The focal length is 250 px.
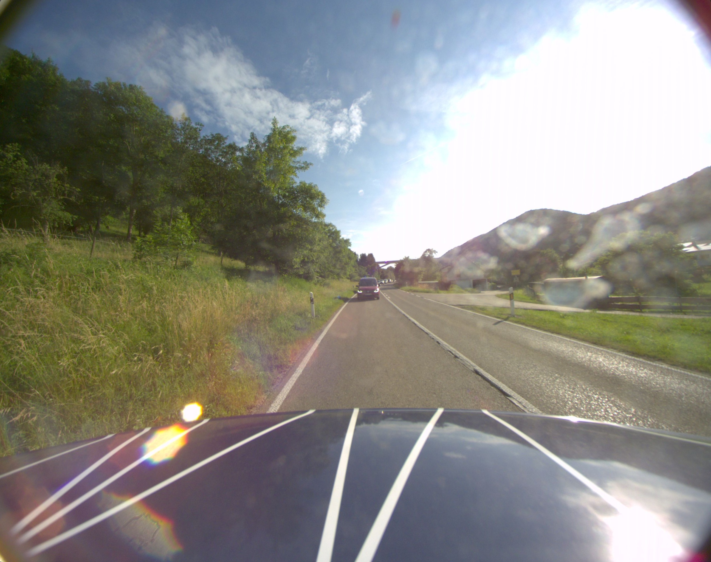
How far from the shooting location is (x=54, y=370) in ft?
10.1

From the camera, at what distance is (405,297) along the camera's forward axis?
22.0 meters

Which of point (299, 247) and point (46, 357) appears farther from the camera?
point (299, 247)

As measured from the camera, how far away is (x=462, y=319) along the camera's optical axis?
9698 mm

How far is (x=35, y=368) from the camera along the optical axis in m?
3.34

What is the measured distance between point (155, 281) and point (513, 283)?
253ft

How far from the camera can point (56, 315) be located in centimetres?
425

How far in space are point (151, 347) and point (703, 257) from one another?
10743cm

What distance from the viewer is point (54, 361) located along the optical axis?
136 inches

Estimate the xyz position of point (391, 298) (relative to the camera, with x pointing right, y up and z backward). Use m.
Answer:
(2.99, -1.24, -21.39)

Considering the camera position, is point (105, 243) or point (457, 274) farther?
point (457, 274)

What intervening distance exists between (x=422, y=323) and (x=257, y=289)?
971cm

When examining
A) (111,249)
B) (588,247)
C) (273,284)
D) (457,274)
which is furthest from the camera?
(588,247)

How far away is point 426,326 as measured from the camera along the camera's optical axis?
8.75 metres

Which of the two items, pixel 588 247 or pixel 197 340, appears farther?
pixel 588 247

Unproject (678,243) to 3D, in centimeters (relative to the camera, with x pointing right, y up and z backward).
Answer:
(4200, 526, -3263)

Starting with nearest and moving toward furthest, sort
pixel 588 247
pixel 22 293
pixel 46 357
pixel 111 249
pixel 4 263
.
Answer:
pixel 46 357, pixel 22 293, pixel 4 263, pixel 111 249, pixel 588 247

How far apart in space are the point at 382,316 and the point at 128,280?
359 inches

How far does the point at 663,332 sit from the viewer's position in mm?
8615

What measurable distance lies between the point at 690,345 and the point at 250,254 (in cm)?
2096

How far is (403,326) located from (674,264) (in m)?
44.4

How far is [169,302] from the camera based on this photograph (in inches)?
282

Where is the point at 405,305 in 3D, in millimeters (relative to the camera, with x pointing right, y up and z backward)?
(2960, -1343, -15249)
